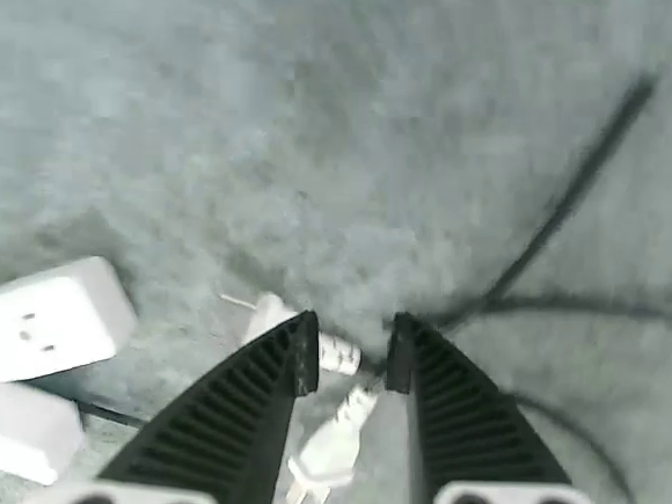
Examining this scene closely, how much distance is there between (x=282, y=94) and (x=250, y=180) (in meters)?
0.028

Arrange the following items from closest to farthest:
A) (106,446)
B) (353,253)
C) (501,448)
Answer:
(501,448)
(353,253)
(106,446)

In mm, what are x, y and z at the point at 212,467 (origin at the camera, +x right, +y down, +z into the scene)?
(-19, 34, 83)

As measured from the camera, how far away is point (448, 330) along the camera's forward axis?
17.5cm

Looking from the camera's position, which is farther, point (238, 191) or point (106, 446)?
point (106, 446)

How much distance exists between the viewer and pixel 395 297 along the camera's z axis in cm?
17.1

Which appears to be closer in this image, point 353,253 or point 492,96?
point 492,96

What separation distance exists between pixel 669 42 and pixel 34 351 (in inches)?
8.19

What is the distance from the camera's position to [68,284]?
0.161 m

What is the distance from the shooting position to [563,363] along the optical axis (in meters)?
0.176

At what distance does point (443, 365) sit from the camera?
107 mm

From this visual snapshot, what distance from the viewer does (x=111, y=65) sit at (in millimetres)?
156

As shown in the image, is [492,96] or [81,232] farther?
[81,232]

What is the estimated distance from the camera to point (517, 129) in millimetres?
149

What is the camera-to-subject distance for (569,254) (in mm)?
161

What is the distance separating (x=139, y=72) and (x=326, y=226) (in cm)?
7.1

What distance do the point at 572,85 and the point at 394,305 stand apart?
0.085 metres

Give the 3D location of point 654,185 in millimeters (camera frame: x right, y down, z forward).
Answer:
(94, -20, 151)

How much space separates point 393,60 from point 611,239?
0.086m

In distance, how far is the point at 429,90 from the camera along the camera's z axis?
148 mm

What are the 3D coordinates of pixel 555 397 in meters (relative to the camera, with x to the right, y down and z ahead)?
(0.077, 0.051, 0.181)

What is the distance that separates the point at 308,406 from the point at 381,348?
0.037m

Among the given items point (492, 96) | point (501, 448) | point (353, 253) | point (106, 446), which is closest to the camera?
point (501, 448)
